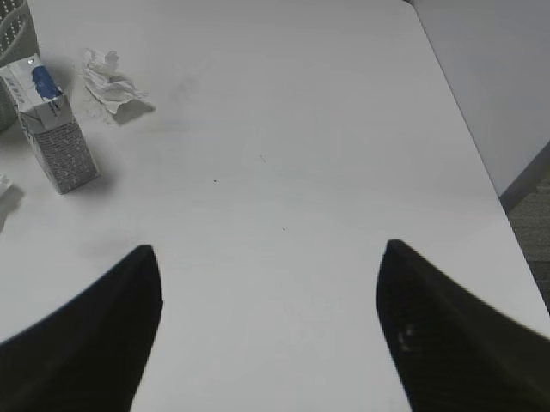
camera distance the surface at (233,100) minus the surface at (226,267) - 113 millimetres
the surface at (488,207) distance to camera - 379 millimetres
the surface at (467,52) depth (from camera) - 453 millimetres
depth of the surface at (190,397) - 286 millimetres
